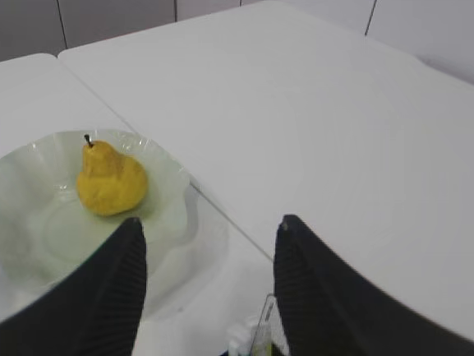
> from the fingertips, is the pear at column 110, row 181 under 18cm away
No.
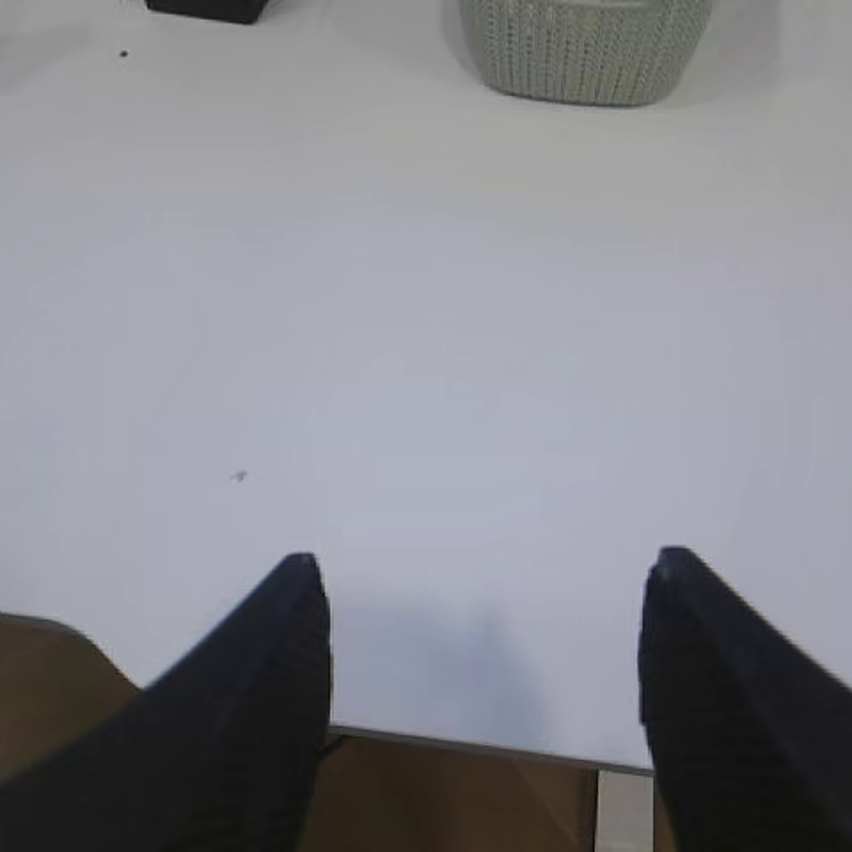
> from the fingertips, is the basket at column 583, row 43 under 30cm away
No.
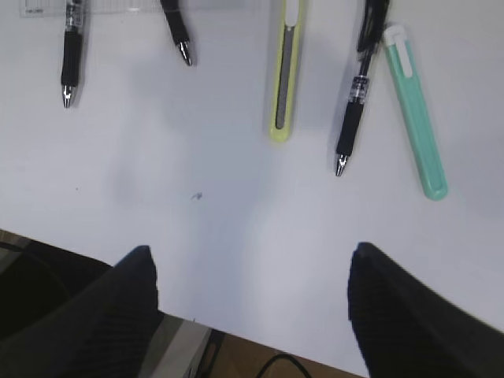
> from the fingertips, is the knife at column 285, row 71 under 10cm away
No.
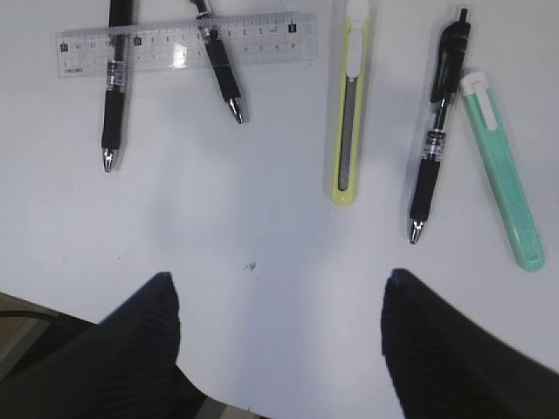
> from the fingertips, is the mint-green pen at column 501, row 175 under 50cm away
Yes.
